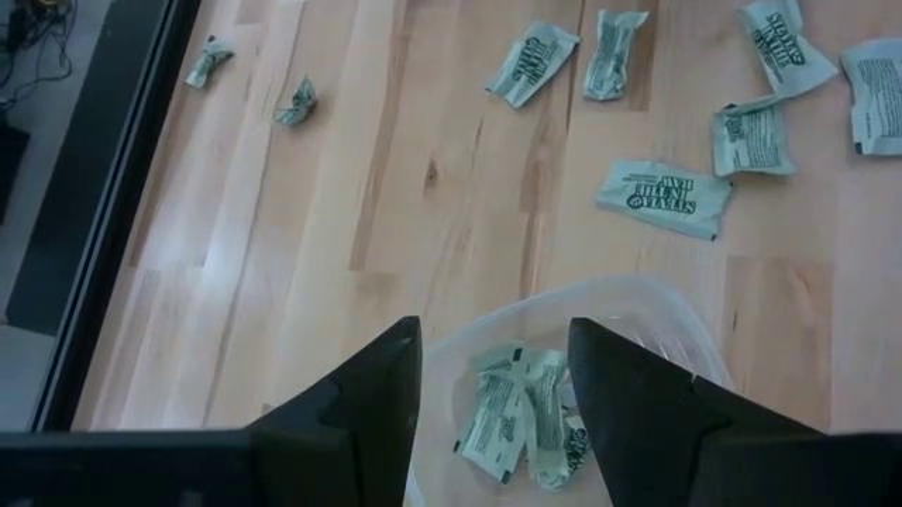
Operator: How should I move, left or right, to get my gripper in line with the green packet at pixel (668, 196)?
1. right
2. left
Robot: 1
Operator: Along the hand's up/down axis, how far is the green packet at pixel (668, 196) from the gripper's pointing line?
Robot: 0.5 cm up
